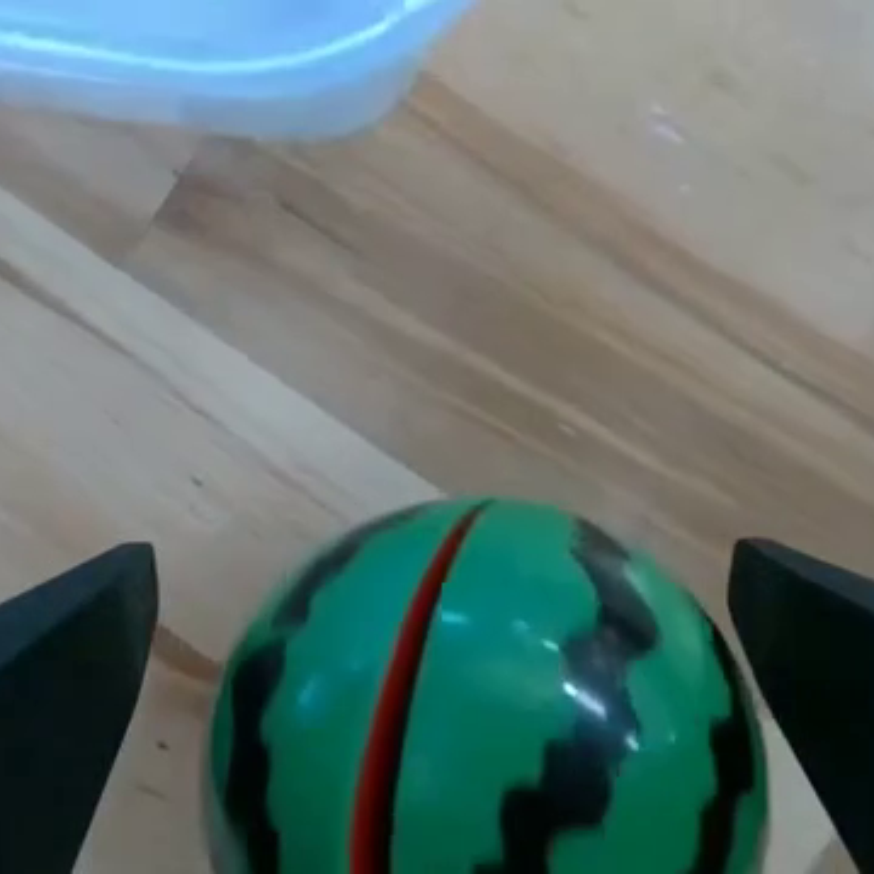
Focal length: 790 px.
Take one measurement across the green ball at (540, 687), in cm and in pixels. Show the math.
Actual span ≈ 5.5 cm
Endpoints: (222, 687), (741, 687)
Apparent span = 741 − 222 = 519 px
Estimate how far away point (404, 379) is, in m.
0.127
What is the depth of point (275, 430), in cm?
12.9
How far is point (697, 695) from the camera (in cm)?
7.7
